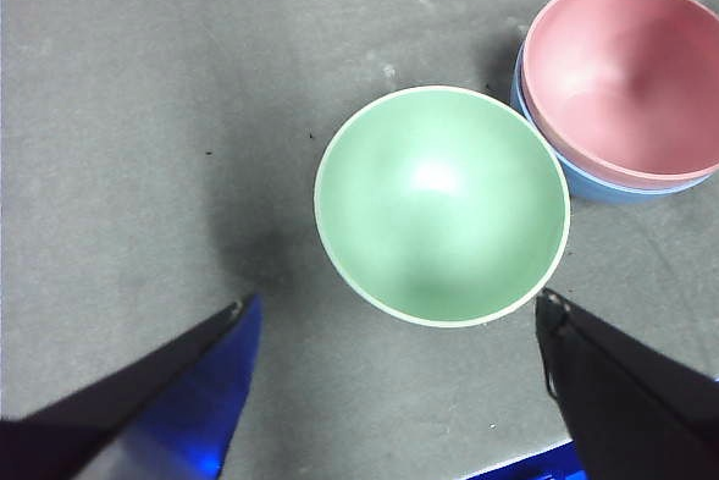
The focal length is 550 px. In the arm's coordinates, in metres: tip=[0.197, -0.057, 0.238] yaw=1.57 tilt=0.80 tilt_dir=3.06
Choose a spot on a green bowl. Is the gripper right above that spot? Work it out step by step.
Green bowl: at (443, 203)
Where the gripper would land: (371, 401)
Offset right in the picture ≈ 0.049 m
Offset up in the picture ≈ 0.130 m
Picture right, in the arm's axes = (cos(yaw), sin(yaw)) = (cos(1.57), sin(1.57)) = (0.001, 1.000)
Picture up, in the arm's axes = (-sin(yaw), cos(yaw)) = (-1.000, 0.001)
Move = offset right × picture right + offset up × picture up = 0.049 × (0.001, 1.000) + 0.130 × (-1.000, 0.001) = (-0.130, 0.049) m
Goal = tip + move = (0.197, -0.057) + (-0.130, 0.049) = (0.067, -0.008) m
Length of the move = √((-0.130)² + 0.049²) = 0.139 m
Lined up (within 0.02 m)? 0.139 ≥ 0.02, so no
